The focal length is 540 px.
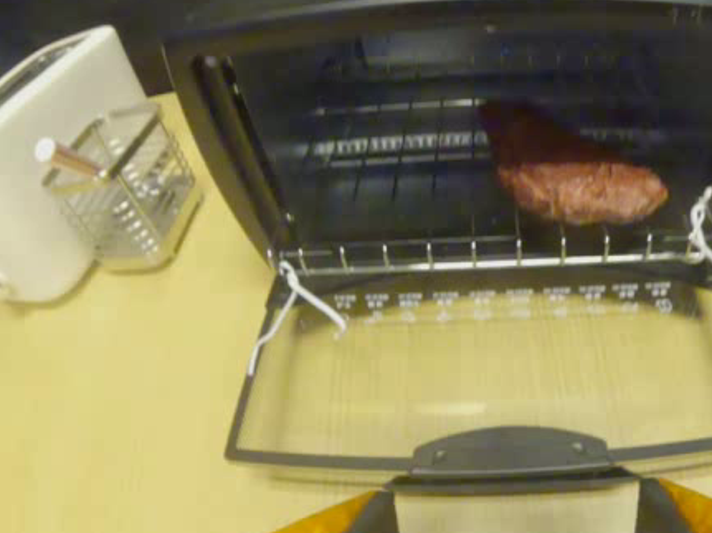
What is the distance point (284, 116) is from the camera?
1.027 feet

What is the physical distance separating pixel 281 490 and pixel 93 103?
14.64 inches

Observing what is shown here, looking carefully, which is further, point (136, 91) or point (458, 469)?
point (136, 91)

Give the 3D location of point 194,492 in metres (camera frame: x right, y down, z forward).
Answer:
(-0.102, 0.144, 0.272)

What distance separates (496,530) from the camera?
0.218 metres

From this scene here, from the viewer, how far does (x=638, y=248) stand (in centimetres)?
25.1

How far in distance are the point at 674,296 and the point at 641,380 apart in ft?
0.228

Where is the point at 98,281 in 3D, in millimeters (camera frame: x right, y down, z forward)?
(-227, 14, 420)

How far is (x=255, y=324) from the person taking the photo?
34.6 cm

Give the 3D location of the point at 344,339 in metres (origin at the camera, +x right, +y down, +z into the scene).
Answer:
(-0.008, 0.050, 0.320)

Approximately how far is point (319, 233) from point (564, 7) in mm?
222

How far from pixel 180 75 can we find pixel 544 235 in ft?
0.688

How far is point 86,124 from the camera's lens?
1.307 feet

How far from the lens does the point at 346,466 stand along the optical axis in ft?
0.712

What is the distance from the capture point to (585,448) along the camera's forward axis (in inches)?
7.76

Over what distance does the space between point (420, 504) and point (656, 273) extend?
0.193 metres

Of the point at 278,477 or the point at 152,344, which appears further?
the point at 152,344

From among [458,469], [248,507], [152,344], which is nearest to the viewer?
[458,469]

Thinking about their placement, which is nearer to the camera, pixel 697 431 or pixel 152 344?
pixel 697 431

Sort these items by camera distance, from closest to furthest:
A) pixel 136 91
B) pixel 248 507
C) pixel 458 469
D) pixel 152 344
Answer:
pixel 458 469, pixel 248 507, pixel 152 344, pixel 136 91

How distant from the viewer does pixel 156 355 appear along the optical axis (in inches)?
13.76

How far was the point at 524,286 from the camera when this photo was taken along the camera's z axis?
311 mm
